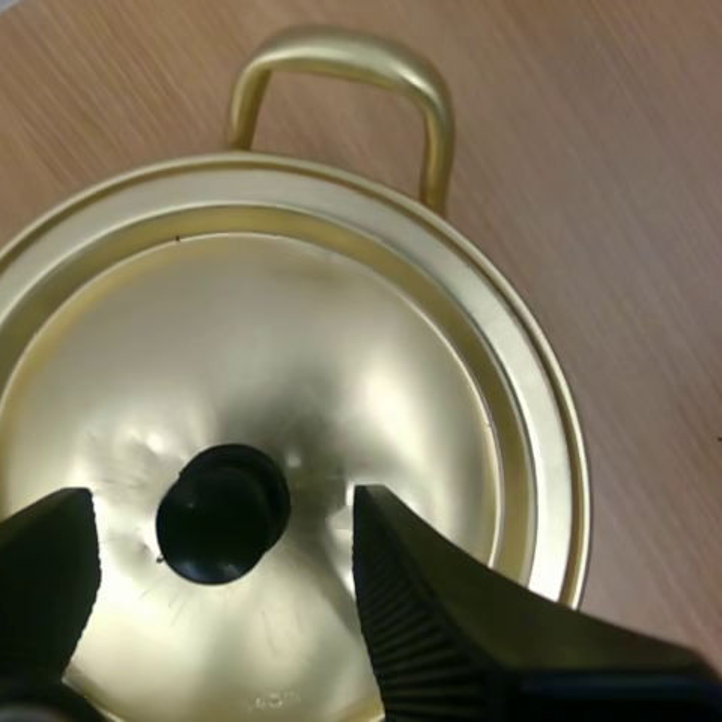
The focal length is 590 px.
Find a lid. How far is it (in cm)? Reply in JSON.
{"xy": [274, 307], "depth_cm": 14.6}
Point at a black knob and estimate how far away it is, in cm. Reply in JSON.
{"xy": [224, 512], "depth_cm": 11.3}
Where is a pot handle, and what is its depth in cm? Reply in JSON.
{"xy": [322, 51], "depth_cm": 11.8}
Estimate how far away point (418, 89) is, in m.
0.117
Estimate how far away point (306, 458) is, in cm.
14.2
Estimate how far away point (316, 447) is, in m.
0.142
